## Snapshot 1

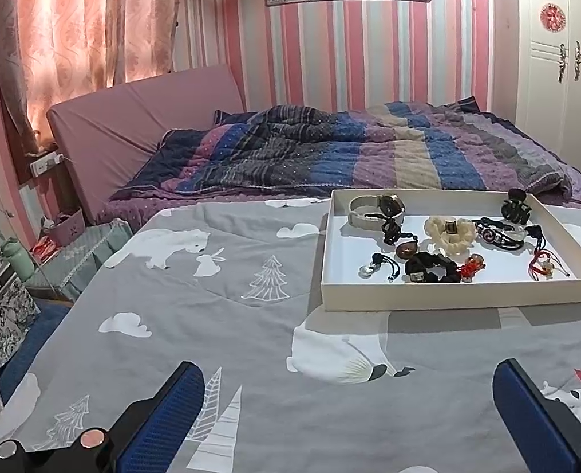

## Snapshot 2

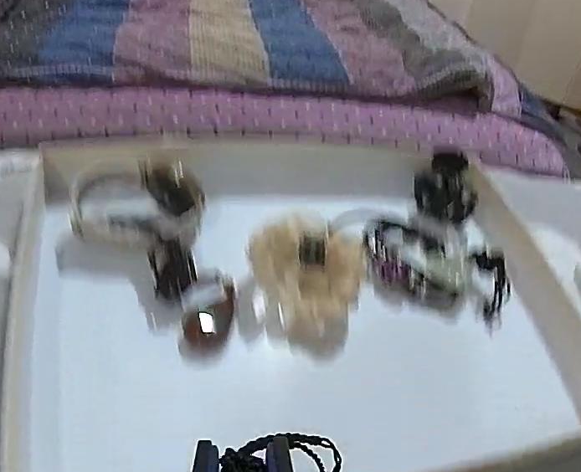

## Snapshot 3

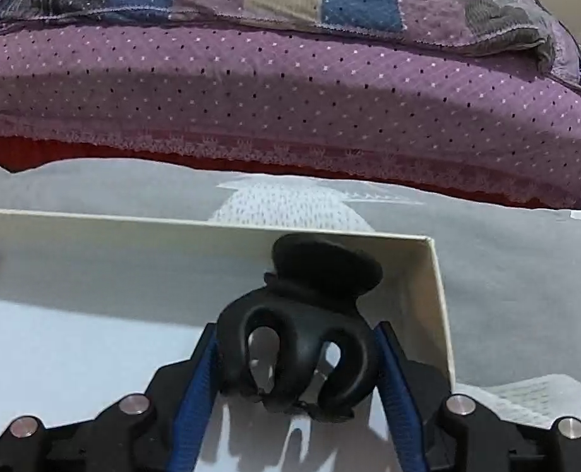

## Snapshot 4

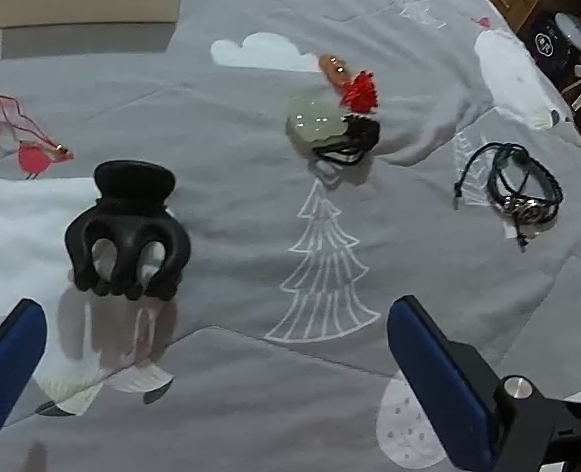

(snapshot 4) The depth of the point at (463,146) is twenty-seven centimetres.
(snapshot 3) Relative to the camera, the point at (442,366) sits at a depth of ten centimetres.
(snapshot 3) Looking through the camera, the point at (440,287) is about eleven centimetres away.
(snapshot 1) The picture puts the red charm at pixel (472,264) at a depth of thirty-seven centimetres.
